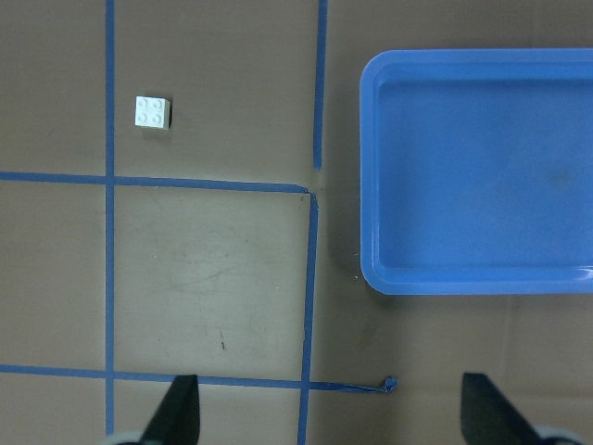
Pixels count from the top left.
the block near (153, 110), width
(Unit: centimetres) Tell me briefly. In reality, the block near (153, 110) is 3.6 centimetres wide.
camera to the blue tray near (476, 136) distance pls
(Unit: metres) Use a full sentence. Along the camera's viewing axis, the blue tray near (476, 136) is 0.468 metres out.
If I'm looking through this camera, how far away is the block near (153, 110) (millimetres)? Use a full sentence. The camera sees the block near (153, 110) at a depth of 463 millimetres.
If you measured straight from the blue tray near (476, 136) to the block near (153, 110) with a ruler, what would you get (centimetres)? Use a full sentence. Measured point to point, the blue tray near (476, 136) and the block near (153, 110) are 35.3 centimetres apart.
